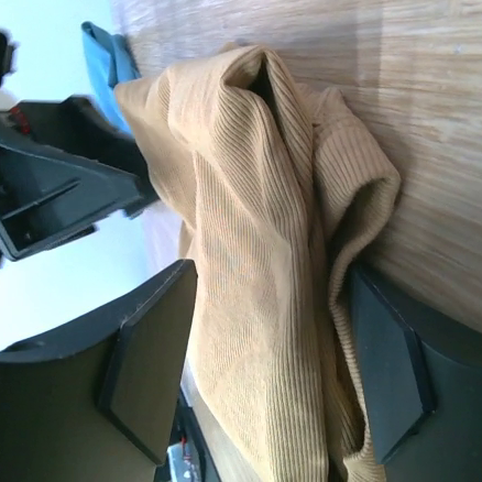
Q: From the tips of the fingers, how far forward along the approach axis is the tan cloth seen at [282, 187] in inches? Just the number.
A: 0.2
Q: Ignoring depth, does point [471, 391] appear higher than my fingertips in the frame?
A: no
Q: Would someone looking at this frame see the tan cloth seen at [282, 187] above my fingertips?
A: yes
